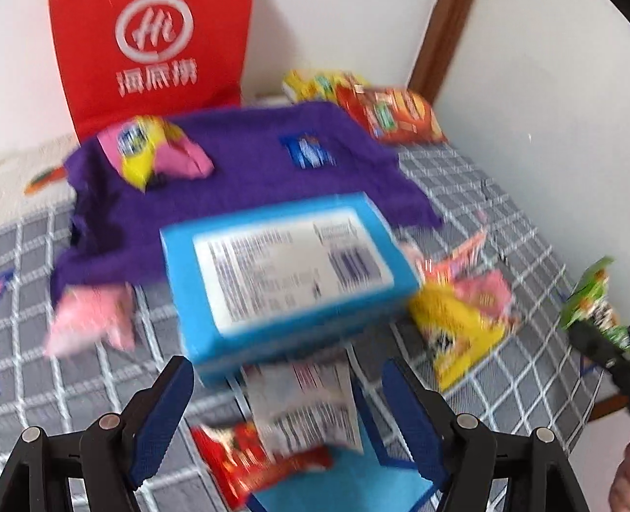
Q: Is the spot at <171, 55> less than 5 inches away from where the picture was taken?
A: no
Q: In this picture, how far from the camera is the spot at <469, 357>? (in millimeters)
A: 187 millimeters
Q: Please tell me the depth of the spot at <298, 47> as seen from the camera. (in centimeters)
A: 44.2 centimeters
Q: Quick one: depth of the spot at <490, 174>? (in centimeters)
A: 58.1 centimeters
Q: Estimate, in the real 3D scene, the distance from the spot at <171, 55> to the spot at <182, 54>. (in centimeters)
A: 1.3 centimeters
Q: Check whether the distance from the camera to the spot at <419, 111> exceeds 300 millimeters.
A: yes
